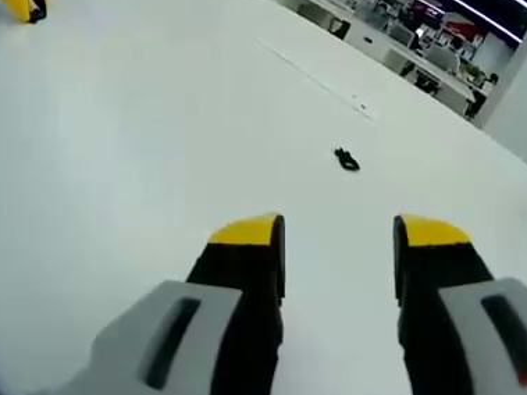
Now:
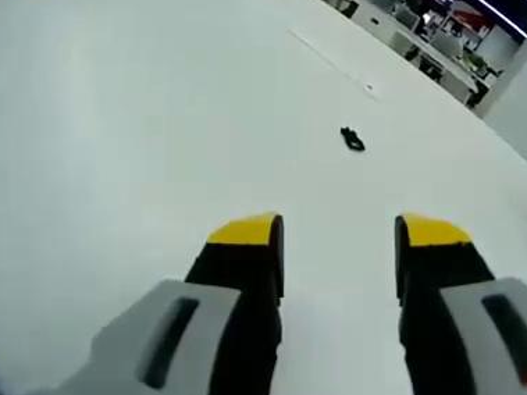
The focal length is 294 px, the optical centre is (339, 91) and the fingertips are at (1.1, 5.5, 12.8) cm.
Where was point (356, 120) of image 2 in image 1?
[350, 140]
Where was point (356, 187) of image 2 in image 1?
[352, 203]
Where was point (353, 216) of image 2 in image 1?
[350, 230]
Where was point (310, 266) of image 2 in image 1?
[309, 277]
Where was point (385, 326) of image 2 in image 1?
[384, 330]
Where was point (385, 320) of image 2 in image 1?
[384, 324]
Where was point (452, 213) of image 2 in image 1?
[451, 215]
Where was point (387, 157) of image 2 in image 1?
[383, 174]
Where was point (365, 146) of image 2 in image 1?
[360, 166]
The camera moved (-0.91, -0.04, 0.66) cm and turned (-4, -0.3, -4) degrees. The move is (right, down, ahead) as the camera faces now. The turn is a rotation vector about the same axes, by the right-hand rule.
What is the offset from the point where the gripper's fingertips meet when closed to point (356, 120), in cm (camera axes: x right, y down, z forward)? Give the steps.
Match in image 1: (350, 140)
Lens distortion: small
With the camera's turn undone = (350, 140) rotated by (4, 0.3, 4) degrees = (349, 120)
Shift in x = 349 - 356 = -7 px, too small to triangulate
Estimated depth ≈ 37.2 cm
Right of the camera = (x - centre x) · depth / focal length = (356 - 339) · 37.2 / 294 = 2.2 cm
Down from the camera = (y - centre y) · depth / focal length = (120 - 91) · 37.2 / 294 = 3.7 cm
Offset = (right, down, depth) - fingertips = (2.2, 3.7, 37.2) - (1.1, 5.5, 12.8) = (1.1, -1.8, 24.4) cm
Between the fingers? no
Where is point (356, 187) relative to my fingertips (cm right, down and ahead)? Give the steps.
Match in image 1: (352, 203)
Lens distortion: too large to triangulate
Estimated depth ≈ 25.0 cm
Right of the camera ≈ 1.5 cm
Down from the camera ≈ 8.5 cm
Offset = (right, down, depth) - fingertips = (1.5, 8.5, 25.0) - (1.1, 5.5, 12.8) = (0.4, 3.0, 12.2) cm
Between the fingers? no
